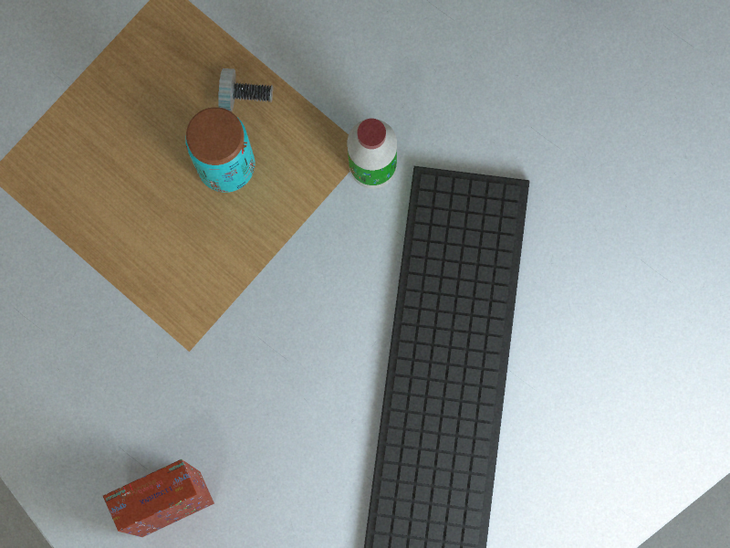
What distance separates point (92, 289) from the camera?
6.312 ft

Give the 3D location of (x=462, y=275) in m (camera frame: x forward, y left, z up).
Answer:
(1.903, -0.107, -0.002)

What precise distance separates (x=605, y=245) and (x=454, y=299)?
18.0 centimetres

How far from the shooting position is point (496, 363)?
188.5cm

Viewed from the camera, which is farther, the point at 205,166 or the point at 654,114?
the point at 654,114

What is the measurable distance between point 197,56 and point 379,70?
0.681 feet

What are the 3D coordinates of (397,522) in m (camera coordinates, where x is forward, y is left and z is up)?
(1.855, -0.035, -0.266)

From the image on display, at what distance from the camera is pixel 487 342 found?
188.9cm

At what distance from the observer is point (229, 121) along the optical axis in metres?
1.820

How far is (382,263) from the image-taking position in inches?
75.76

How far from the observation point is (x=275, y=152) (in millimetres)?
1949

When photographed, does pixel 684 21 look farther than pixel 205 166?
Yes

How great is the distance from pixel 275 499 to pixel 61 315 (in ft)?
1.026

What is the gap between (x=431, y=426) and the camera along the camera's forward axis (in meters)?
1.873

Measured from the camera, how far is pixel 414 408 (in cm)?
187.7

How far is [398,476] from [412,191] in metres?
0.315
